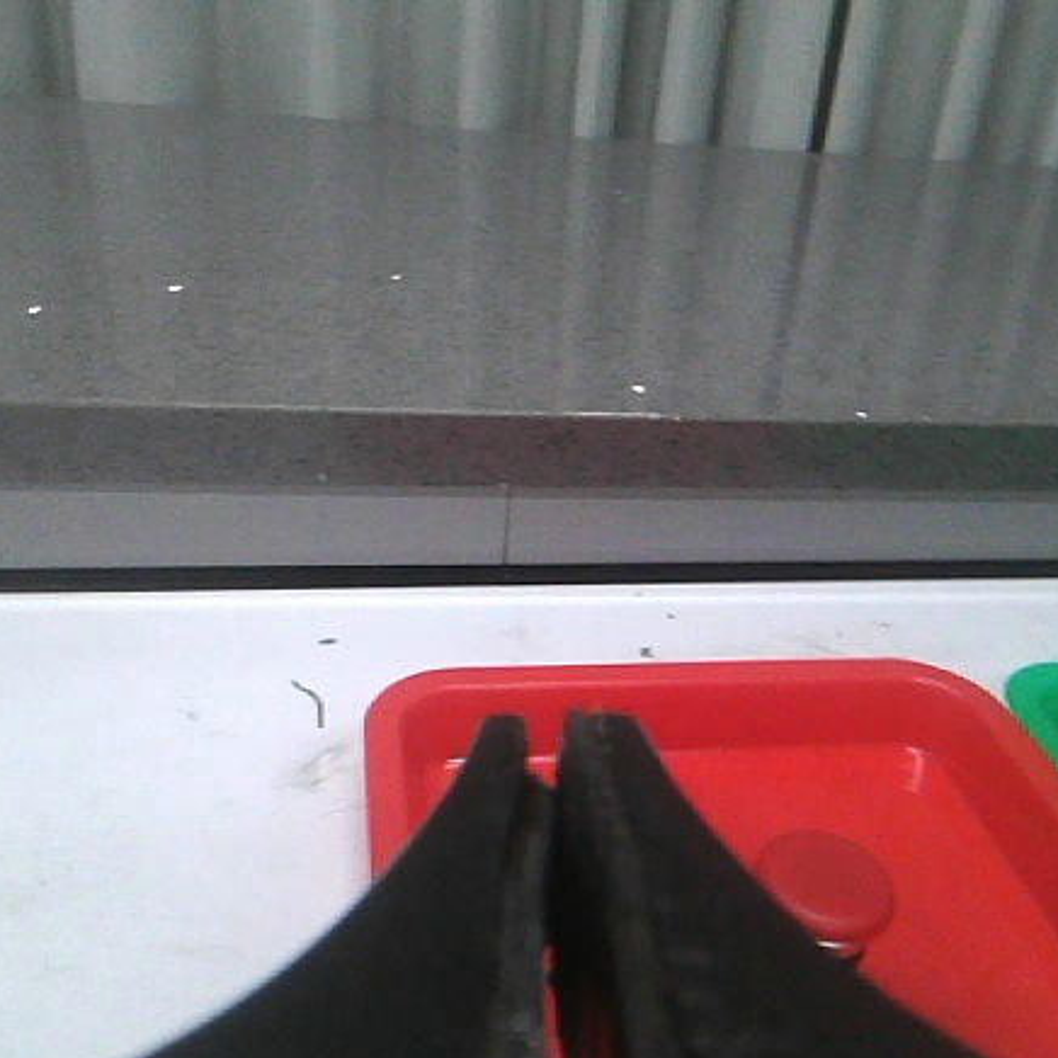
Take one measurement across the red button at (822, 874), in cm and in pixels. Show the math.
Physical span ≈ 3.6 cm
Edges: (784, 836), (878, 930)
Span in the image = √((878 − 784)² + (930 − 836)²) = 133 px
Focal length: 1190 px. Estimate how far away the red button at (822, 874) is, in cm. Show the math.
Depth = focal length × physical span / span in the image = 1190 × 3.6 / 133 = 32.2 cm
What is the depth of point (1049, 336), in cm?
74.4
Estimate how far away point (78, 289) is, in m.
0.65
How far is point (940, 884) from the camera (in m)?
0.44
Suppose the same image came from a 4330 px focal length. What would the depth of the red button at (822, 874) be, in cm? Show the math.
Depth = focal length × physical span / span in the image = 4330 × 3.6 / 133 = 117.2 cm
